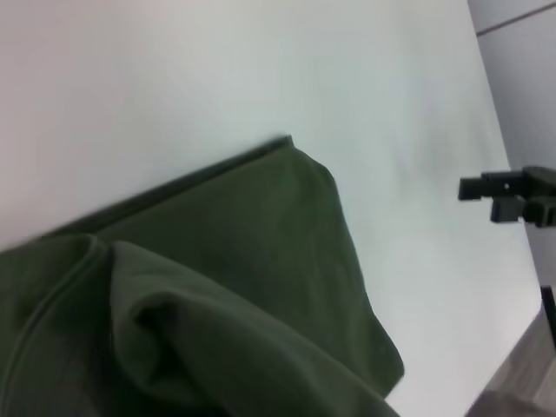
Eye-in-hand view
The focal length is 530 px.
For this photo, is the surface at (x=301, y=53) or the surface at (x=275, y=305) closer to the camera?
The surface at (x=275, y=305).
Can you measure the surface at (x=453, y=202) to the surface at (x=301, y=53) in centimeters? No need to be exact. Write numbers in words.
Twenty-seven centimetres.
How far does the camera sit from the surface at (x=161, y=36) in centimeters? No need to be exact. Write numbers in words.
Thirty-three centimetres.
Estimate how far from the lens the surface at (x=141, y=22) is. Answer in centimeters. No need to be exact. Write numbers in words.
Thirty-two centimetres.
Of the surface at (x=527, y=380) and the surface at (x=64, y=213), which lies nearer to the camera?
The surface at (x=64, y=213).
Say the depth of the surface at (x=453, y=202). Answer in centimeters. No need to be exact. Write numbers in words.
Fifty-nine centimetres.
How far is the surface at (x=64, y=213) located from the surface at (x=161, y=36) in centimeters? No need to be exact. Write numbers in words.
Thirteen centimetres.
